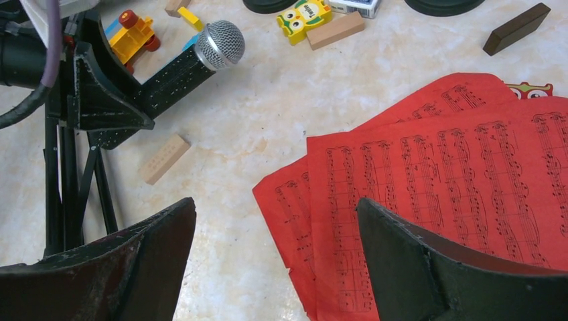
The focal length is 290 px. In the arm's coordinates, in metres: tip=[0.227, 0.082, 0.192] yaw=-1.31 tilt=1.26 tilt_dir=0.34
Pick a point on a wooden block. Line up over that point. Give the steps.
Wooden block: pixel (345, 26)
Spot straight below the gripper: (321, 242)
Offset right in the image ≈ 0.049 m
Offset up in the image ≈ 0.278 m
Image right, in the arm's axes = (cos(yaw), sin(yaw)) = (cos(-1.31), sin(-1.31)) = (0.258, -0.966)
Image up, in the arm's axes = (-sin(yaw), cos(yaw)) = (0.966, 0.258)
Move = offset right * image right + offset up * image up = 0.049 * (0.258, -0.966) + 0.278 * (0.966, 0.258) = (0.281, 0.024) m
Goal = tip + move = (0.227, 0.082) + (0.281, 0.024) = (0.508, 0.106) m
Length of the move = sqrt(0.281^2 + 0.024^2) = 0.282 m
Lined up already (within 0.02 m)? 0.282 >= 0.02, so no
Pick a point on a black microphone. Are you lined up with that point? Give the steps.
Black microphone: pixel (216, 53)
Spot straight below the gripper: (321, 242)
Offset right in the image ≈ -0.090 m
Offset up in the image ≈ 0.184 m
Image right, in the arm's axes = (cos(yaw), sin(yaw)) = (cos(-1.31), sin(-1.31)) = (0.258, -0.966)
Image up, in the arm's axes = (-sin(yaw), cos(yaw)) = (0.966, 0.258)
Move = offset right * image right + offset up * image up = -0.090 * (0.258, -0.966) + 0.184 * (0.966, 0.258) = (0.155, 0.134) m
Goal = tip + move = (0.227, 0.082) + (0.155, 0.134) = (0.382, 0.216) m
Length of the move = sqrt(0.155^2 + 0.134^2) = 0.205 m
Lined up (within 0.02 m)? 0.205 >= 0.02, so no
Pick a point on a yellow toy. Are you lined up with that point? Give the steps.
Yellow toy: pixel (310, 13)
Spot straight below the gripper: (321, 242)
Offset right in the image ≈ 0.003 m
Offset up in the image ≈ 0.306 m
Image right, in the arm's axes = (cos(yaw), sin(yaw)) = (cos(-1.31), sin(-1.31)) = (0.258, -0.966)
Image up, in the arm's axes = (-sin(yaw), cos(yaw)) = (0.966, 0.258)
Move = offset right * image right + offset up * image up = 0.003 * (0.258, -0.966) + 0.306 * (0.966, 0.258) = (0.296, 0.076) m
Goal = tip + move = (0.227, 0.082) + (0.296, 0.076) = (0.523, 0.158) m
Length of the move = sqrt(0.296^2 + 0.076^2) = 0.306 m
Lined up (within 0.02 m)? 0.306 >= 0.02, so no
